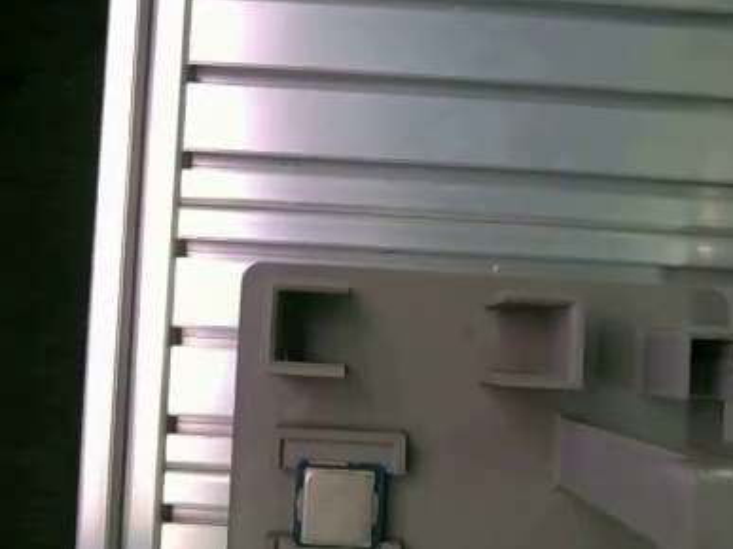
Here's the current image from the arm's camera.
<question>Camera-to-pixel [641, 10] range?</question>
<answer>It's 35.8 centimetres away.</answer>
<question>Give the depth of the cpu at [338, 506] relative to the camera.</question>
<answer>About 31.1 centimetres from the camera.</answer>
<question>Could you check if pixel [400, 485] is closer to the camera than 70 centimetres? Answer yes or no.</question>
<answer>Yes.</answer>
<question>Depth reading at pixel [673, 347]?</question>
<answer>It's roughly 30.3 centimetres from the lens.</answer>
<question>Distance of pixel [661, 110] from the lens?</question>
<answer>That's 35.4 centimetres.</answer>
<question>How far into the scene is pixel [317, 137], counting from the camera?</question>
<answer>34.7 centimetres.</answer>
